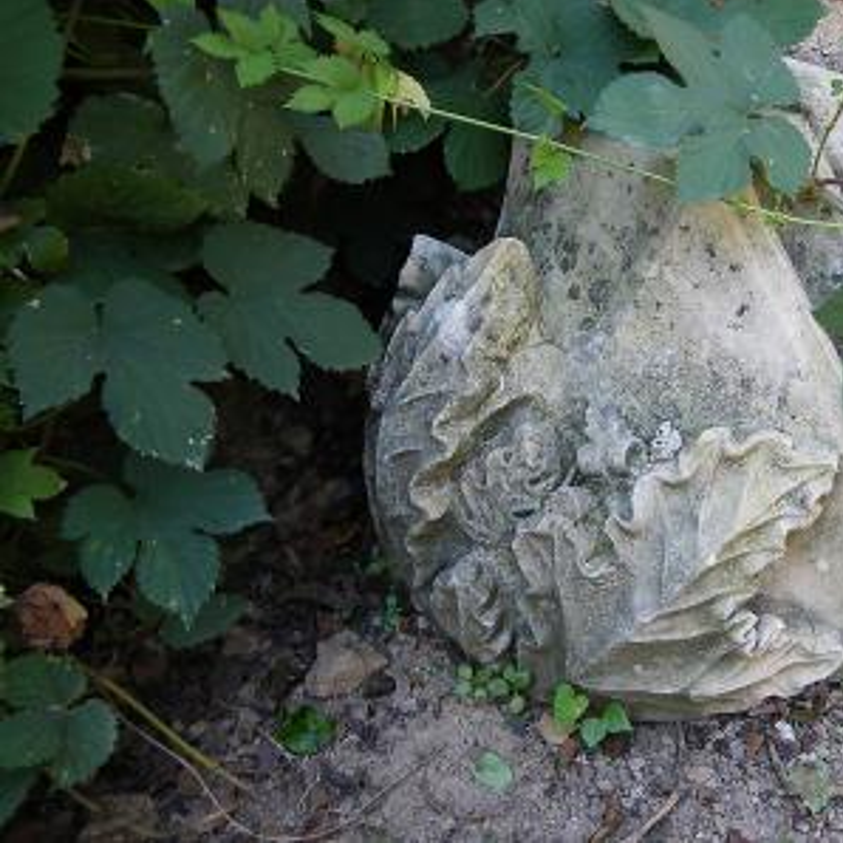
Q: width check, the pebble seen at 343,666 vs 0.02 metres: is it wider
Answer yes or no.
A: yes
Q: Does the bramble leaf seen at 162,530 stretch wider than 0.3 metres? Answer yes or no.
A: no
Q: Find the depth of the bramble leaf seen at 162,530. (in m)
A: 1.22 metres
